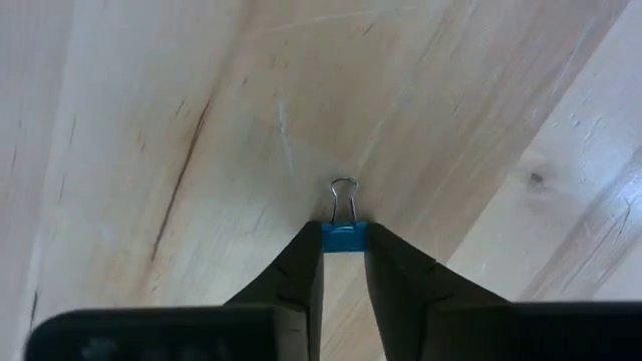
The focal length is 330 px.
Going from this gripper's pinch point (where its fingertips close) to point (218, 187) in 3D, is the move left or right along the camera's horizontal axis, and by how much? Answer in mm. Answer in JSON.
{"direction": "left", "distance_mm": 43}

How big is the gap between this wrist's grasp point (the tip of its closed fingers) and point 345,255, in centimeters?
0.9

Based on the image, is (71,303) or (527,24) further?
(71,303)

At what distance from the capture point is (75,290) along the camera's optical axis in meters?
0.118

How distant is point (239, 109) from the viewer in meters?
0.096

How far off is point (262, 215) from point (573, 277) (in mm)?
114

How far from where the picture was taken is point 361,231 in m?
0.102

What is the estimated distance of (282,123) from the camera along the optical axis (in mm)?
97

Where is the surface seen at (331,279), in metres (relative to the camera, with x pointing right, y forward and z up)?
(0.004, 0.115, -0.036)

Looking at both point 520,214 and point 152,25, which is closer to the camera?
point 152,25

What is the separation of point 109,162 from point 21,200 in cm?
3.4

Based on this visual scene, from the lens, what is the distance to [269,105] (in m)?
0.095

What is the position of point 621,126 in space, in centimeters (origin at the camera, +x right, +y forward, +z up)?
(9.2, 9.8, 1.6)

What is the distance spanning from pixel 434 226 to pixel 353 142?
0.040 m

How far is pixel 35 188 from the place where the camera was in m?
0.104

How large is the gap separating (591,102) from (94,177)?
0.154 m

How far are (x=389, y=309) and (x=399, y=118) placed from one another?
0.174ft

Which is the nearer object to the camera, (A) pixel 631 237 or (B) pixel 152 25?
(B) pixel 152 25

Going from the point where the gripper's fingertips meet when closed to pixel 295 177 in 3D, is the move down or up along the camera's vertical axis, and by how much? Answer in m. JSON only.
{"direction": "up", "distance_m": 0.019}

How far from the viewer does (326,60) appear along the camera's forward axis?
91mm

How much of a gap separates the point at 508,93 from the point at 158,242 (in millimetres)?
120

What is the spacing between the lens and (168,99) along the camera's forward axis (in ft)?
0.311

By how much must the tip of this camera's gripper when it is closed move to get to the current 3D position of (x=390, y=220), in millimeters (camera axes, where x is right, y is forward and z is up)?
(13, -1, 5)

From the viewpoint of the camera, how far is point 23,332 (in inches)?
4.89

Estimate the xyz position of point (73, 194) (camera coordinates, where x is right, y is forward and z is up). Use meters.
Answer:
(-0.080, 0.105, -0.005)
